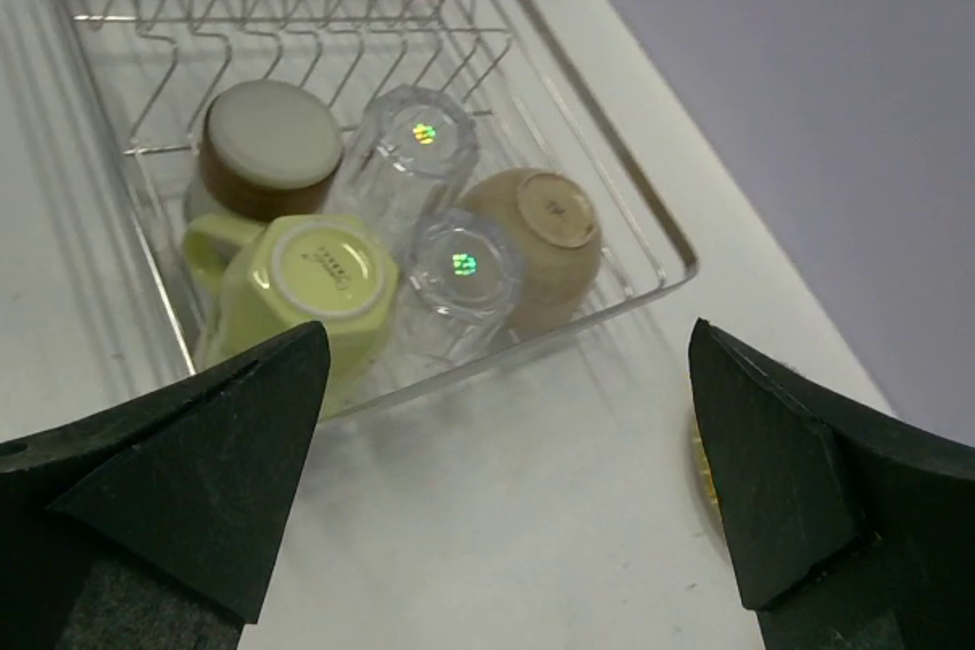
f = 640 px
Query: Turn this picture through a half turn: is the rack located at x=163, y=28 then on the right or left of it?
Result: right
Query: Which sideways direction, left or right, would not bring the gripper nearer to the cup as the camera sees it?
Result: right
Query: Would turning the camera left swing it toward or away from the rack located at x=163, y=28?
Result: toward
